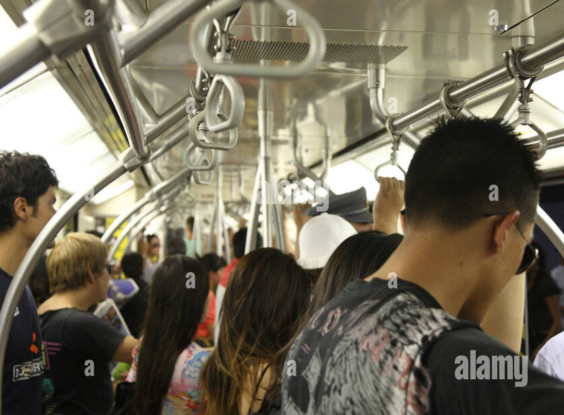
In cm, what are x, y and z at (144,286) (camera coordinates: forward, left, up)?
(623, 127, -73)

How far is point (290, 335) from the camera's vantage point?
2.29 metres

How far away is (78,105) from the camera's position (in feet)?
14.9

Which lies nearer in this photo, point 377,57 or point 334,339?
point 334,339

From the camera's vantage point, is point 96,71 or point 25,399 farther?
point 96,71

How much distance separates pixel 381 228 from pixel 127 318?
327 cm

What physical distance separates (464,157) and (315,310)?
0.82 meters

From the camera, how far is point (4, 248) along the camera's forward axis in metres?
2.49

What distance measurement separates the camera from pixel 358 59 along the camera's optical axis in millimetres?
2994

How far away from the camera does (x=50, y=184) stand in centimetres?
260

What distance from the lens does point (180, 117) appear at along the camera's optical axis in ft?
6.88

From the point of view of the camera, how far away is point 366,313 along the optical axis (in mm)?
1194

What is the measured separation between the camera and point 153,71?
11.3 feet

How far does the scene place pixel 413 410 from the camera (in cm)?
103

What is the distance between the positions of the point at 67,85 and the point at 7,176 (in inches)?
62.2

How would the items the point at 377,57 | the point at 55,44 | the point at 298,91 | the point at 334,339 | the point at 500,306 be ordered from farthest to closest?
the point at 298,91
the point at 377,57
the point at 500,306
the point at 334,339
the point at 55,44

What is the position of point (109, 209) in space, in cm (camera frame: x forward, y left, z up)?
(1294, 331, -4)

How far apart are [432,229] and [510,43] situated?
1.76m

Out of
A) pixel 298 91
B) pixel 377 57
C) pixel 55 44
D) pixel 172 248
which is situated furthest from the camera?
pixel 172 248

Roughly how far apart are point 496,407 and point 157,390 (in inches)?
74.5

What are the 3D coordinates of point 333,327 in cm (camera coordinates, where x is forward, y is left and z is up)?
(126, -10, -23)

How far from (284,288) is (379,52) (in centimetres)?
116
